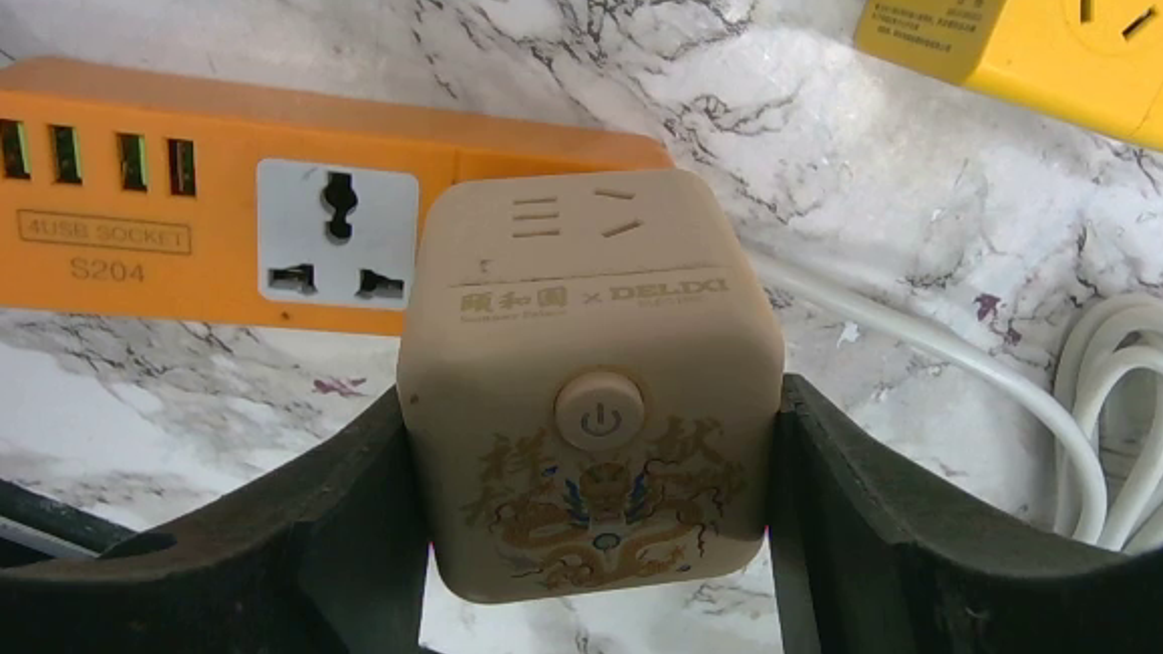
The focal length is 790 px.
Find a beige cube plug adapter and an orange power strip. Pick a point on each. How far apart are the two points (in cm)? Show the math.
Beige cube plug adapter: pixel (592, 355), depth ≈ 11.1 cm
Orange power strip: pixel (163, 194), depth ≈ 16.6 cm
Gap in the image plane ≈ 10.0 cm
Depth gap = 16.6 − 11.1 = 5.5 cm
Total distance = √(gap in the image plane² + depth gap²) = √(10.0² + 5.5²) = 11.4 cm
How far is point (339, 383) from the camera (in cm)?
22.6
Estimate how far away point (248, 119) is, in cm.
16.4
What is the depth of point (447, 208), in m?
0.140
